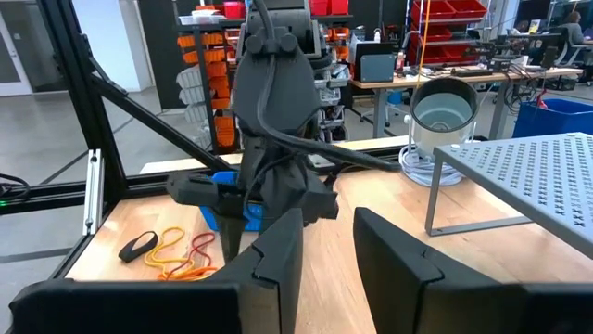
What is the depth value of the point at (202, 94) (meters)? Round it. That's 2.54 meters.
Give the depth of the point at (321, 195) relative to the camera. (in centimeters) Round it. That's 26 centimeters.
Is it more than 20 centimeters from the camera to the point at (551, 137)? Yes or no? yes
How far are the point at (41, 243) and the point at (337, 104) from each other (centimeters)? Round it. 207 centimeters or so.
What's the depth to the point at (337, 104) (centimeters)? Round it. Somewhere near 223 centimeters.
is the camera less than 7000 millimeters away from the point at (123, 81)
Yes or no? yes
